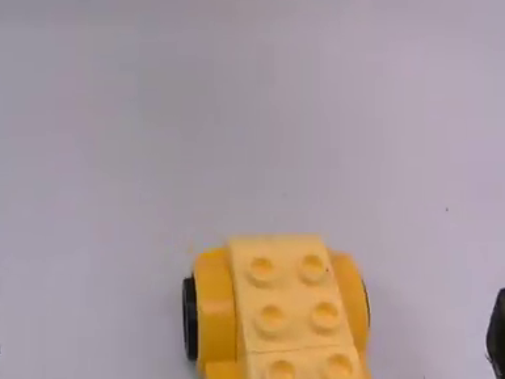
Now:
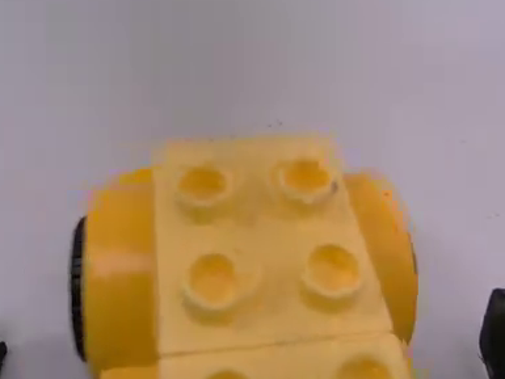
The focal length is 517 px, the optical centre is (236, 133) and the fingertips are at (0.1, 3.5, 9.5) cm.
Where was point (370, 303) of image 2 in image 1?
[343, 331]
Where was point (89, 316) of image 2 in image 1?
[201, 334]
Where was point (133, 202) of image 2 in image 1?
[219, 272]
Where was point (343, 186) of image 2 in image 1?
[331, 270]
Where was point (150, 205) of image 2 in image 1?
[229, 274]
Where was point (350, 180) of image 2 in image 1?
[335, 261]
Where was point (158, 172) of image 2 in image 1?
[236, 259]
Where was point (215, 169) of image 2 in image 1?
[266, 259]
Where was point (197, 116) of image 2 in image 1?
[236, 200]
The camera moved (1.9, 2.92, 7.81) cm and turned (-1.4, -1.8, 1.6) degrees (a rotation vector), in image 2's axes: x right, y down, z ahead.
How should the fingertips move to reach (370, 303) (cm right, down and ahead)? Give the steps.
In image 1: (343, 331)
Lens distortion: small, but the point shifts too little to triangulate reliably
Depth ~ 7.0 cm
Right of the camera = (x - centre x) * depth / focal length = (370 - 236) * 7.0 / 517 = 1.8 cm
Down from the camera = (y - centre y) * depth / focal length = (303 - 133) * 7.0 / 517 = 2.3 cm
Offset = (right, down, depth) - fingertips = (1.8, 2.3, 7.0) - (0.1, 3.5, 9.5) = (1.7, -1.2, -2.5) cm
Would closing now pinch that exact spot? no
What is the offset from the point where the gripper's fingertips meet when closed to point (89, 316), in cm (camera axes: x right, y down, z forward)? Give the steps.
In image 1: (201, 334)
Lens distortion: small
Without the rotation = (201, 334) rotated by (1.4, 1.8, -1.6) degrees = (223, 320)
Disparity in x = 223 - 89 = 134 px
Pixels from centre = 223 - 236 = -13 px
Depth = (focal length * move right - pixels from centre * move ahead) / disparity = (517 * 1.9 - (-13) * 7.81) / 134 = (982.3 - (-101.53)) / 134 = 1083.83 / 134 = 8.1 cm
Right of the camera = (x - centre x) * depth / focal length = (89 - 236) * 8.1 / 517 = -2.3 cm
Down from the camera = (y - centre y) * depth / focal length = (316 - 133) * 8.1 / 517 = 2.9 cm
Offset = (right, down, depth) - fingertips = (-2.3, 2.9, 8.1) - (0.1, 3.5, 9.5) = (-2.4, -0.6, -1.4) cm
Would closing now pinch that exact spot? maybe
